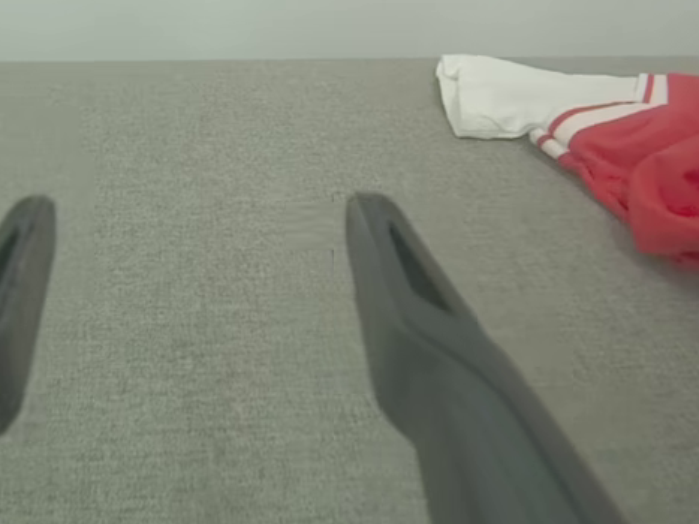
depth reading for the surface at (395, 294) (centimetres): 9
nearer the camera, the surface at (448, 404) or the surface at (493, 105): surface at (448, 404)
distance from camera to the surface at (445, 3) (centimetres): 64
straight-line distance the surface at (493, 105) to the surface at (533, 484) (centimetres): 33
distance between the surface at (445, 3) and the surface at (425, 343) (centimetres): 61
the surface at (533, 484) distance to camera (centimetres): 7
